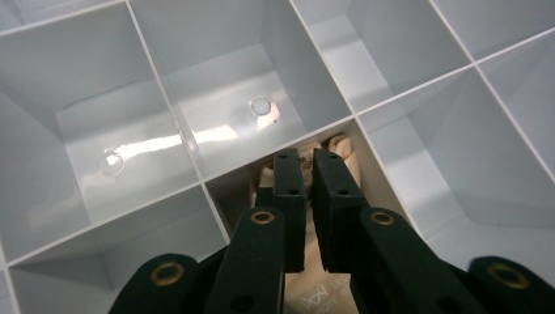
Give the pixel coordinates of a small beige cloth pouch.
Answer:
(331, 148)

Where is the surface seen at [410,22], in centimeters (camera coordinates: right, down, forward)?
(6.7, -6.8, 14.2)

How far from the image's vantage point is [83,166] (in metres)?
0.14

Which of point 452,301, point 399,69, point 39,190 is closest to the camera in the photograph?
point 452,301

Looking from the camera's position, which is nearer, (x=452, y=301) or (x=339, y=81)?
(x=452, y=301)

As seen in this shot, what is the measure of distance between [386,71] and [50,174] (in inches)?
7.22

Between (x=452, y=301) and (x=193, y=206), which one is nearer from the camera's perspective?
(x=452, y=301)

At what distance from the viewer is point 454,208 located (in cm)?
15.9

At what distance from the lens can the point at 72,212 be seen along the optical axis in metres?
0.13

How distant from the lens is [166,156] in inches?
5.91

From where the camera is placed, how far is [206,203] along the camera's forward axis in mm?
135

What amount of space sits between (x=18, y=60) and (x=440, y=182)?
21.0 cm

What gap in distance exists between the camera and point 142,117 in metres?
0.15

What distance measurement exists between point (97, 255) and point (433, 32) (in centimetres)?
18.8

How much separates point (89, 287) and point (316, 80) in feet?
0.42

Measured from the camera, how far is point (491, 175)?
13.4cm

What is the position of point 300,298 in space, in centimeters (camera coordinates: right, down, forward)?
(0.9, 5.7, 11.4)

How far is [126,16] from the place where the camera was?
115 mm
